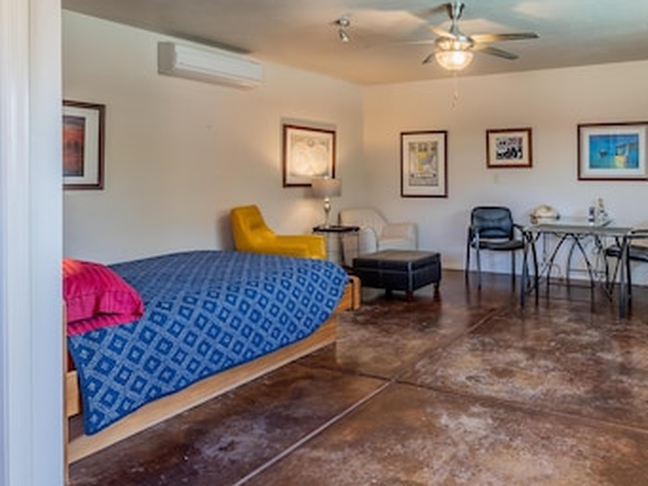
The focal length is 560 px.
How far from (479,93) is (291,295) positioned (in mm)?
4578

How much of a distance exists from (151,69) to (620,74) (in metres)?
4.99

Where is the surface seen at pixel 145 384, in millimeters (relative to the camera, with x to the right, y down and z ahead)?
(-842, 689, 2961)

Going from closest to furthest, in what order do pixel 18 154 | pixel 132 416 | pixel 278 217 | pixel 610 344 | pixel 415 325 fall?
pixel 18 154
pixel 132 416
pixel 610 344
pixel 415 325
pixel 278 217

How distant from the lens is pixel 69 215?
4.95 m

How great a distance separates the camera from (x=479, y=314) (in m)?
5.10

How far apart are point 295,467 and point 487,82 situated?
5858mm

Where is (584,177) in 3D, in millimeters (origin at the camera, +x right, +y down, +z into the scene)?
(3153, -793, 6385)

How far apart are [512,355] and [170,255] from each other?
2.99 m

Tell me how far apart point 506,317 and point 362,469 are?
9.39 feet

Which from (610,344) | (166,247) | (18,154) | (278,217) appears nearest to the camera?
(18,154)

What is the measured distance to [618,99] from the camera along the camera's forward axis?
6058 mm

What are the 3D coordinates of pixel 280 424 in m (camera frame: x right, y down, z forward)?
(-0.20, 0.94, 3.04)

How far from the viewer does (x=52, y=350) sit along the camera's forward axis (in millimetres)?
2057

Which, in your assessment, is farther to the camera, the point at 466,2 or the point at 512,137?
the point at 512,137

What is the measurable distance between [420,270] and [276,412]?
3.02 metres

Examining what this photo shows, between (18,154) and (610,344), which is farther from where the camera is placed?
(610,344)

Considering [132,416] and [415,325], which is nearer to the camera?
[132,416]

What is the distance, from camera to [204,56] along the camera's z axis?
557 centimetres

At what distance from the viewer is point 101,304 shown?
290 centimetres

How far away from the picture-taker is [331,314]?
422 centimetres

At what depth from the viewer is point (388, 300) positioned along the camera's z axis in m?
5.83

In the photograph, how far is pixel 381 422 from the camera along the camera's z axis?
9.68 feet
